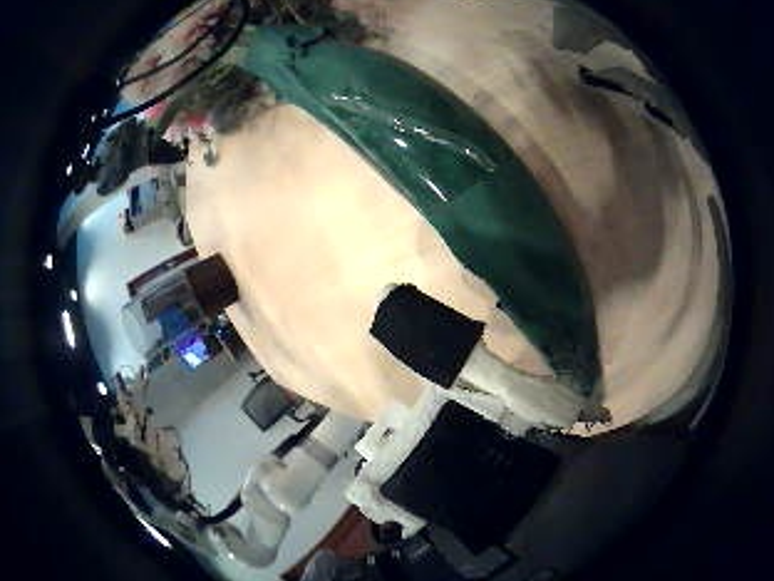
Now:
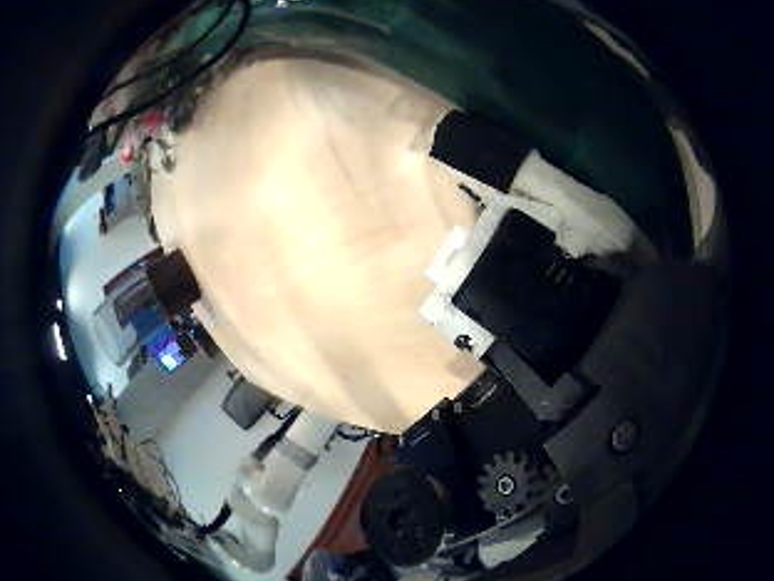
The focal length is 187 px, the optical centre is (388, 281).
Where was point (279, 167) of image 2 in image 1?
[343, 196]
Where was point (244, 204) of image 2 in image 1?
[304, 223]
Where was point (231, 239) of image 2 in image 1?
[286, 251]
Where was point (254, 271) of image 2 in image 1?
[307, 281]
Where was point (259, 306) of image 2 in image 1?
[307, 312]
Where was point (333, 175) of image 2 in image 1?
[395, 208]
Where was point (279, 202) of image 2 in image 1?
[342, 225]
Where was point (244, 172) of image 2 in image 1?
[305, 195]
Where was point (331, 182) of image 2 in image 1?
[393, 213]
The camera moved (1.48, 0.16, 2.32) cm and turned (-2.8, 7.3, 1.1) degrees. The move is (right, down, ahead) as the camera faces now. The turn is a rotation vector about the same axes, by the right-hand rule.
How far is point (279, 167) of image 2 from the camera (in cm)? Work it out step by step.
In image 1: (343, 196)
Lens distortion: too large to triangulate
Depth ~ 8.1 cm
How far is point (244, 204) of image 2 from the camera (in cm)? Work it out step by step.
In image 1: (304, 223)
Lens distortion: too large to triangulate
Depth ~ 10.4 cm
